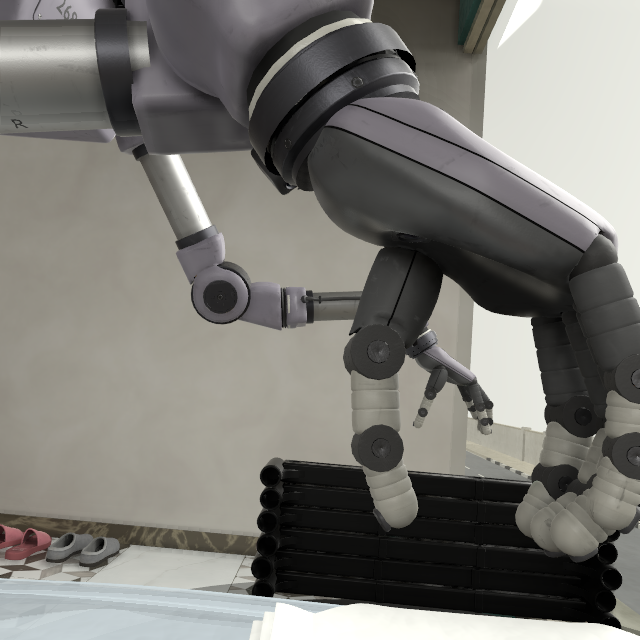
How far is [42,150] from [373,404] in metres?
2.957

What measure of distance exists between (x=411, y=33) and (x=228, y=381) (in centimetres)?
189.1

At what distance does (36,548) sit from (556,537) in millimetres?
2550

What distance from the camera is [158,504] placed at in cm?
249.2

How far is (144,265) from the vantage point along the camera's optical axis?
2623 millimetres

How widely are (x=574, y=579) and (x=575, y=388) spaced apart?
33.3cm

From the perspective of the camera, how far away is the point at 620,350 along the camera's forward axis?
15.3cm

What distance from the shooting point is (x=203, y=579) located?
2.116 m

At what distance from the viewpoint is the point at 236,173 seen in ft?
8.760

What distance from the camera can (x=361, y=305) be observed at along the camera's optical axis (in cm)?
21.5

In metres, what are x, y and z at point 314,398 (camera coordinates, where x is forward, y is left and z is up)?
(2.538, 0.025, -0.354)

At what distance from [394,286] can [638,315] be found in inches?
3.21

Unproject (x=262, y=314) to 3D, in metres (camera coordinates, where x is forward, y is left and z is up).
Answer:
(0.910, 0.093, 0.009)

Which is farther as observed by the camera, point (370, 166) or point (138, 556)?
point (138, 556)

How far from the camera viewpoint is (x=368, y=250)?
2616mm

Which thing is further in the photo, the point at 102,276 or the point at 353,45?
the point at 102,276

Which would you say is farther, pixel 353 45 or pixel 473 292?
pixel 473 292

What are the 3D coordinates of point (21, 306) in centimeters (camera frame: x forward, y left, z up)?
(260.7, 138.1, 6.2)

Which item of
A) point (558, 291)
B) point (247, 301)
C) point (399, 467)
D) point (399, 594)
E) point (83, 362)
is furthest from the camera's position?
point (83, 362)

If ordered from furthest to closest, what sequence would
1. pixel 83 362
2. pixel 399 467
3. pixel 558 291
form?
1. pixel 83 362
2. pixel 399 467
3. pixel 558 291

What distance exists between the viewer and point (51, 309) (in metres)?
2.604

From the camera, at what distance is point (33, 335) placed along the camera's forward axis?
2590 millimetres

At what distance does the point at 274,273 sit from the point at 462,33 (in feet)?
4.696
